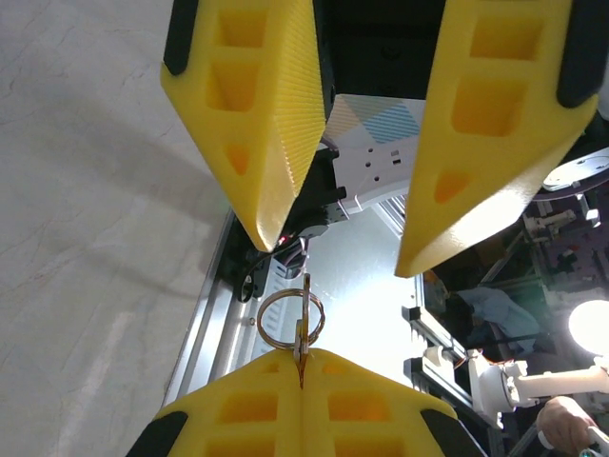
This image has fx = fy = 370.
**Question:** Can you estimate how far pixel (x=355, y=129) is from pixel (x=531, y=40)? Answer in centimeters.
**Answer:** It comes to 71.0 centimetres.

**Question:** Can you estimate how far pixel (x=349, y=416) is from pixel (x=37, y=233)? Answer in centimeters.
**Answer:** It comes to 32.5 centimetres.

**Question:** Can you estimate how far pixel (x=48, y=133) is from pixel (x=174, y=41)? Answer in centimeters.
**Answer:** It comes to 33.0 centimetres.

